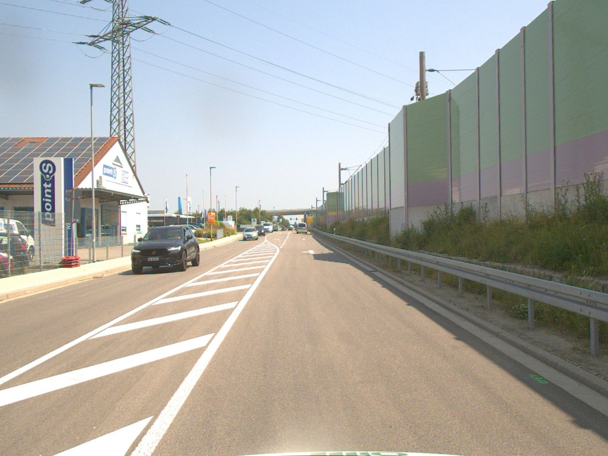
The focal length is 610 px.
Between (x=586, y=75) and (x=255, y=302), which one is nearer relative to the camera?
(x=255, y=302)

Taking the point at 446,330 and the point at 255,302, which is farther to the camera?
the point at 255,302

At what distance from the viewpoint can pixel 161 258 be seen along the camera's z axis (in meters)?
23.0

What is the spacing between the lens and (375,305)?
1196 cm

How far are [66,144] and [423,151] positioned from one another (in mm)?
33664

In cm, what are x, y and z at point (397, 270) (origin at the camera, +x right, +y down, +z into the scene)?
(309, 134, 2021)

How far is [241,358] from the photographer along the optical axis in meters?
7.22

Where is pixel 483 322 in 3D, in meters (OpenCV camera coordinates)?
(2.87, 1.43, 9.74)

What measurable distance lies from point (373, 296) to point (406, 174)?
16.0 meters

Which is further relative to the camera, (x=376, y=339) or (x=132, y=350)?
(x=376, y=339)

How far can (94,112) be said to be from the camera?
2767 cm

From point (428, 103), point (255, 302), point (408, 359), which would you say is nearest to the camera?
point (408, 359)

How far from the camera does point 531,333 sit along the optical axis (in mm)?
8605

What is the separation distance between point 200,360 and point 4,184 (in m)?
40.8

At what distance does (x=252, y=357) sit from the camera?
7251mm

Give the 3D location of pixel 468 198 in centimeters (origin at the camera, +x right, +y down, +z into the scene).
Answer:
(635, -110, 2343)

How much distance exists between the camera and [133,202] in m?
57.5

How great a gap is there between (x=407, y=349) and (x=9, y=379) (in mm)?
4576

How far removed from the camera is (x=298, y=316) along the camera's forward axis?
10.5m

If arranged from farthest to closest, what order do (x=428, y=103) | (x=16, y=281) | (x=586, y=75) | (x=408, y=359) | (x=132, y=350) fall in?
(x=428, y=103), (x=16, y=281), (x=586, y=75), (x=132, y=350), (x=408, y=359)

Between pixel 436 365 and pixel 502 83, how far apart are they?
1494 centimetres

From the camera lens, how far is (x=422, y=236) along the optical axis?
25.8 m

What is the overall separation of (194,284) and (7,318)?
19.4ft
